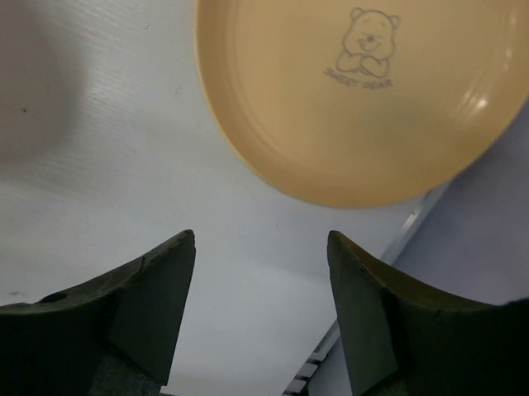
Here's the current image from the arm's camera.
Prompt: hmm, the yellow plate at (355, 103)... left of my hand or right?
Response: right

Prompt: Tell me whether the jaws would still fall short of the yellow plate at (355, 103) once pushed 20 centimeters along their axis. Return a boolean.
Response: false

